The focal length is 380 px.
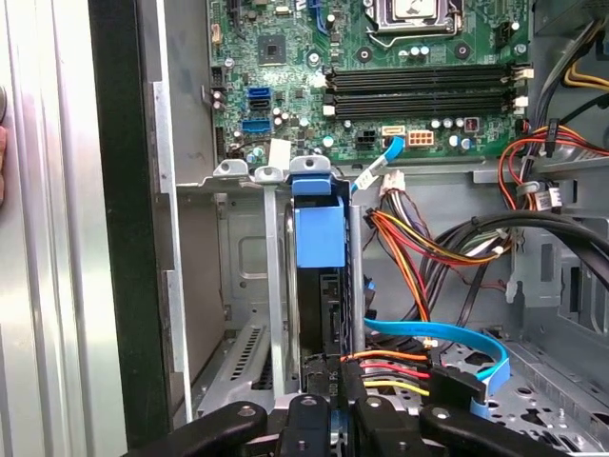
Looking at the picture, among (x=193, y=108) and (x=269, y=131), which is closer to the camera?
(x=193, y=108)

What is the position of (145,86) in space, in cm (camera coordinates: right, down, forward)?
(-6.5, -6.0, 15.2)

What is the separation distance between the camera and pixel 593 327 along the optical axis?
247 millimetres

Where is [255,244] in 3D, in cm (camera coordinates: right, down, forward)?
(-4.3, 1.0, 33.2)

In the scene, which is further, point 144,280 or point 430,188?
point 430,188

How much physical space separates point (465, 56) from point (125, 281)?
0.294 metres

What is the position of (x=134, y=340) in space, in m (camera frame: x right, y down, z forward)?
(-0.072, 0.045, 0.158)

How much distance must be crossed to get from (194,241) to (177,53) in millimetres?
123

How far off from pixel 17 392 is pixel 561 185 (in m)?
0.498

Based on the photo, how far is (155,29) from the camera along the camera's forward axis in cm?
15.3

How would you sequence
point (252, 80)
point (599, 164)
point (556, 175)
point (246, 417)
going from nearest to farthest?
point (246, 417)
point (599, 164)
point (556, 175)
point (252, 80)

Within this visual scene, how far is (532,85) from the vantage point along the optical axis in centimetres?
30.3

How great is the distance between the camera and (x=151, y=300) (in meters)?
0.157

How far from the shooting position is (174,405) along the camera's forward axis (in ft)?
0.544

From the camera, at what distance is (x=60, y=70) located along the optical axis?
0.326 meters

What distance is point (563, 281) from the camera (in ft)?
0.870

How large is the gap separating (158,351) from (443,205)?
254 millimetres

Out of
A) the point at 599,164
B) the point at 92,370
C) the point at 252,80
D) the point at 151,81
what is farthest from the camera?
the point at 92,370

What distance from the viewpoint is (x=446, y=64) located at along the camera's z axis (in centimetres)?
29.8

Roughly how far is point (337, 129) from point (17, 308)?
334 mm

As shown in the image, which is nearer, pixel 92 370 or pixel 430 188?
pixel 430 188

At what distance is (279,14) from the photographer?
300mm

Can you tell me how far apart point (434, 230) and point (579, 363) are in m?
0.137
